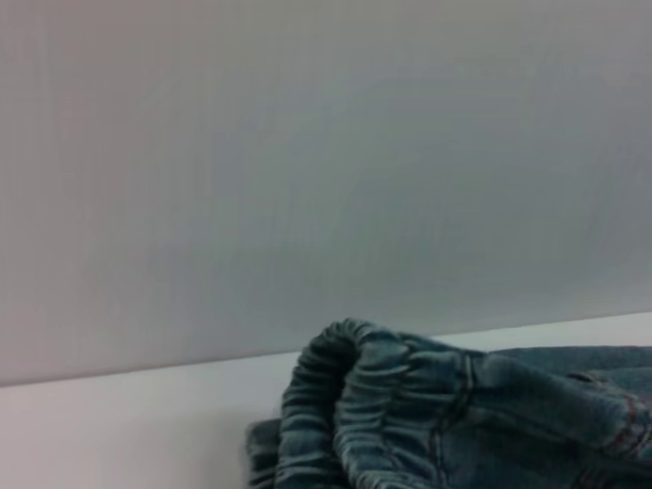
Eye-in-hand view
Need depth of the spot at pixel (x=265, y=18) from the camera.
The camera is separated from the spot at pixel (x=265, y=18) by 21.0 centimeters.

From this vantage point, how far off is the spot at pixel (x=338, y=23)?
The estimated depth of the spot at pixel (x=338, y=23) from the camera is 21.8 centimeters.

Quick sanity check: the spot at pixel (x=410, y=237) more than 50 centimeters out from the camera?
No.

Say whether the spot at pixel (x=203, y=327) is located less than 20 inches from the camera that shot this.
Yes.

